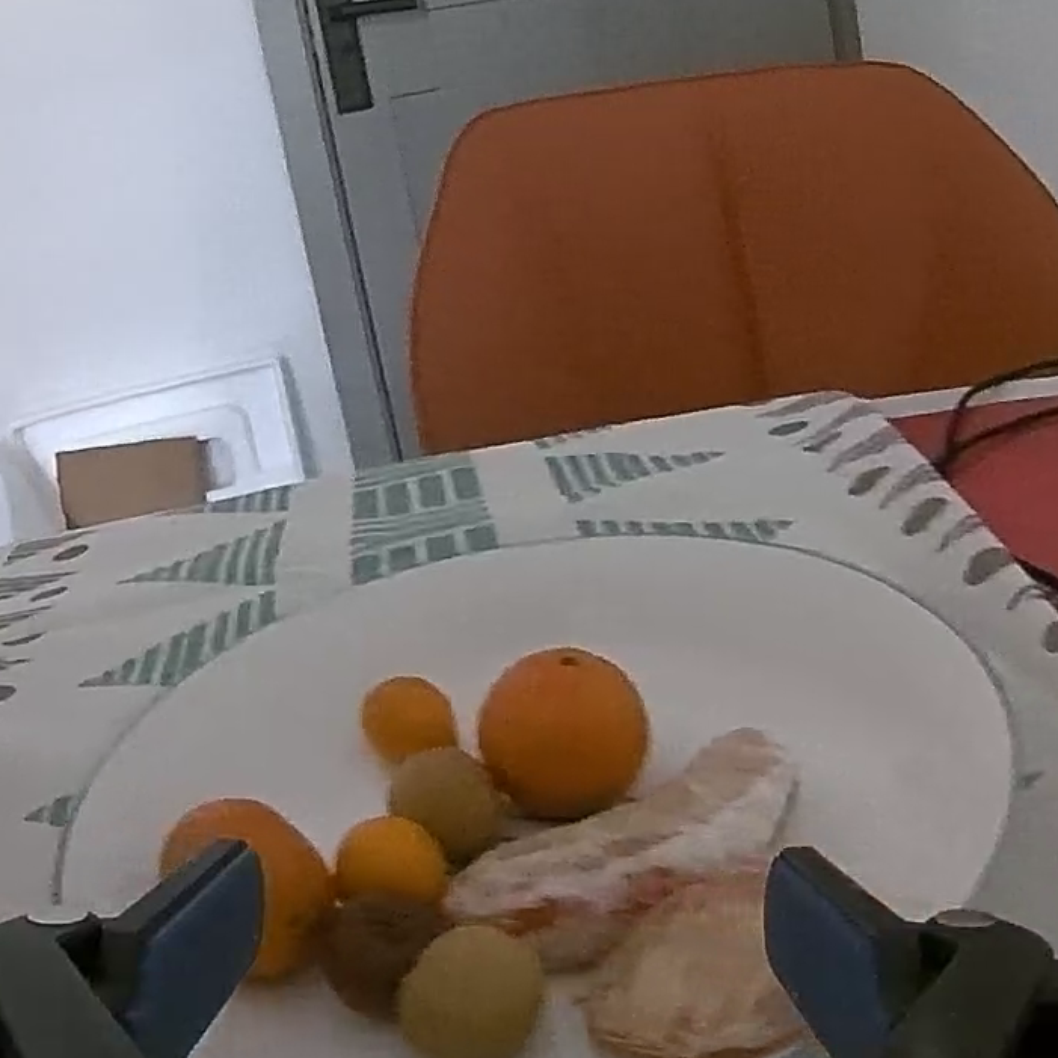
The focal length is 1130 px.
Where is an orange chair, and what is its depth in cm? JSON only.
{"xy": [753, 246], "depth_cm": 75.6}
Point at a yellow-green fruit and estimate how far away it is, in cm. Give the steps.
Location: (470, 999)
Opposite edges: (413, 967), (531, 1035)
Size in pixels = √((531 - 413)² + (1035 - 967)²) = 136 px
Real size ≈ 2.5 cm
Depth = focal length · real size / size in pixels = 1130 · 2.5 / 136 = 20.8 cm
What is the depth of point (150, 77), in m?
1.503
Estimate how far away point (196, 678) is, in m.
0.292
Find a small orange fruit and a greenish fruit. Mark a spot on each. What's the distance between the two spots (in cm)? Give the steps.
Small orange fruit: at (405, 716), depth ≈ 28.9 cm
Greenish fruit: at (445, 796), depth ≈ 24.9 cm
Difference in the image plane ≈ 1.9 cm
Depth difference = 28.9 - 24.9 = 4.0 cm
Distance = √(difference in the image plane² + depth difference²) = √(1.9² + 4.0²) = 4.4 cm
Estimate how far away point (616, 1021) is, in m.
0.193
